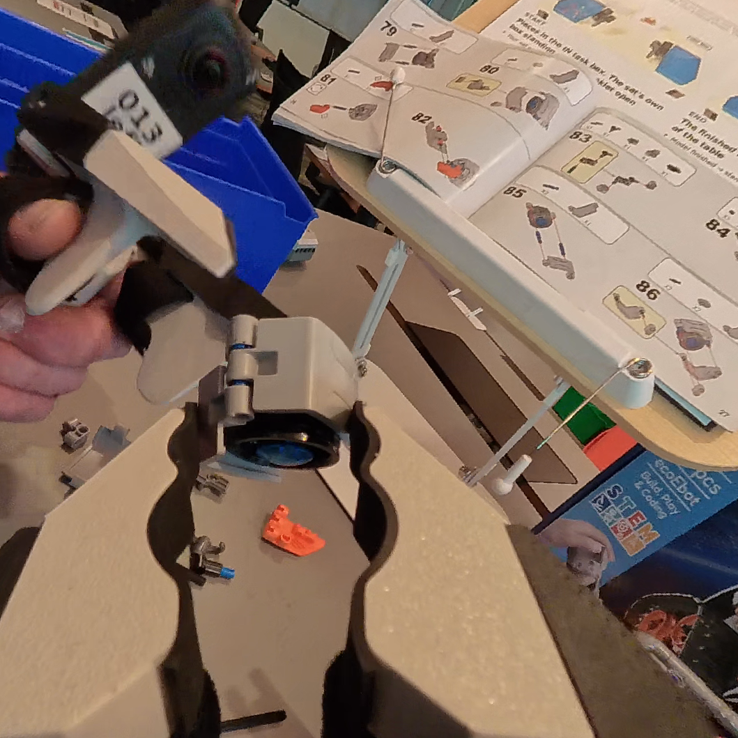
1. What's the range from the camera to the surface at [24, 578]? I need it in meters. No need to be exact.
From where the picture was taken, the surface at [24, 578] is about 0.07m away.
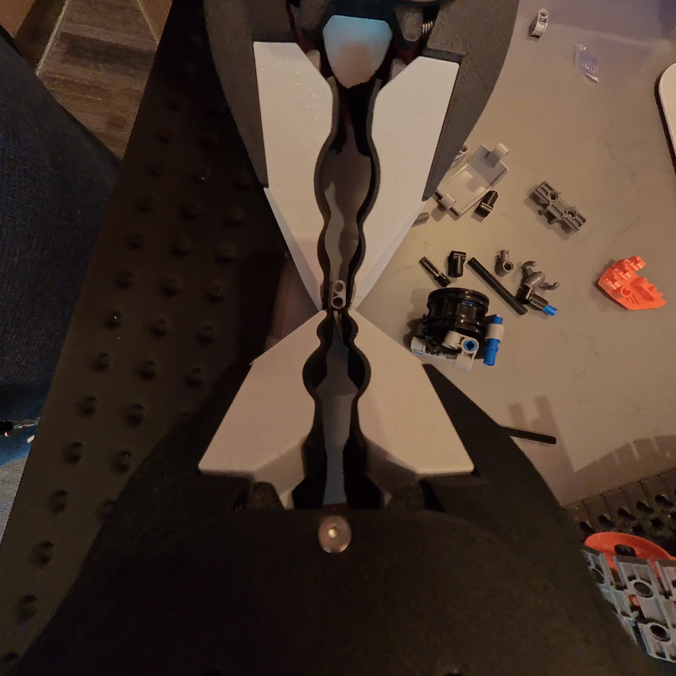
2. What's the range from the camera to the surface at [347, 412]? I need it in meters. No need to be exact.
From where the picture was taken, the surface at [347, 412] is about 0.16m away.
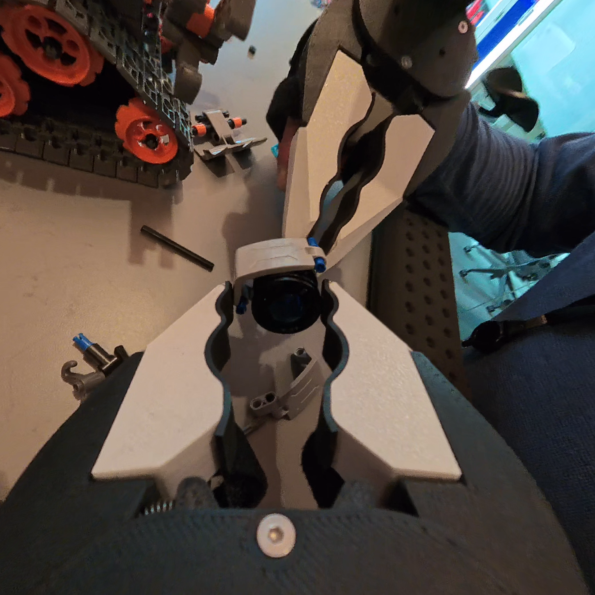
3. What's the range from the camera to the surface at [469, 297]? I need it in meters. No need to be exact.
From where the picture was taken, the surface at [469, 297] is about 2.73m away.
